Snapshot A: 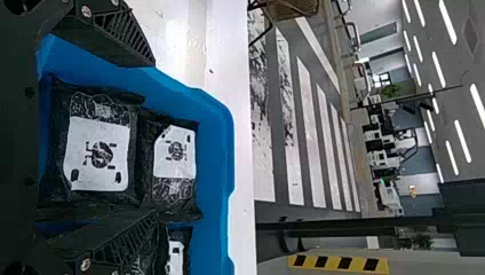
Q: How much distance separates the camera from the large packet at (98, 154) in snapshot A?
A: About 23.0 centimetres.
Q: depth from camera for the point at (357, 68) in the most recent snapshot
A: About 701.6 centimetres.
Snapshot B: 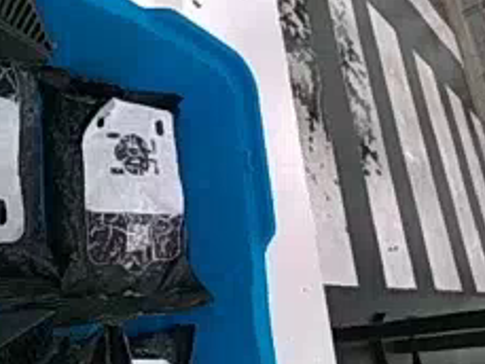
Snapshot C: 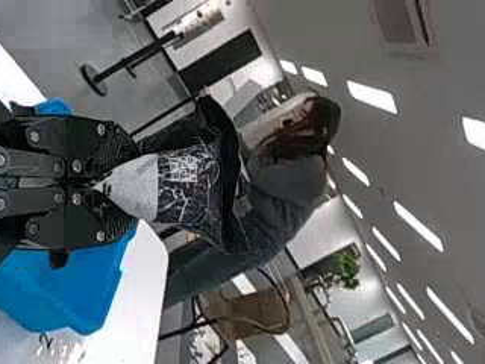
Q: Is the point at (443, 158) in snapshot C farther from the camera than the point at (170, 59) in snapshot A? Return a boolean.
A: True
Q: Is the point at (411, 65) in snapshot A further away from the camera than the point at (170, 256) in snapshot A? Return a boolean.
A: True
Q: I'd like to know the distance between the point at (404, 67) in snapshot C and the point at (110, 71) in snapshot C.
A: About 299.8 centimetres.
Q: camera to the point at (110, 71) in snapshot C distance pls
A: About 331.7 centimetres.
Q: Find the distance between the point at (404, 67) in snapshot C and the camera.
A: About 334.3 centimetres.
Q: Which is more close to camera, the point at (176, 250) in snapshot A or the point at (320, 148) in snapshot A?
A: The point at (176, 250) in snapshot A.
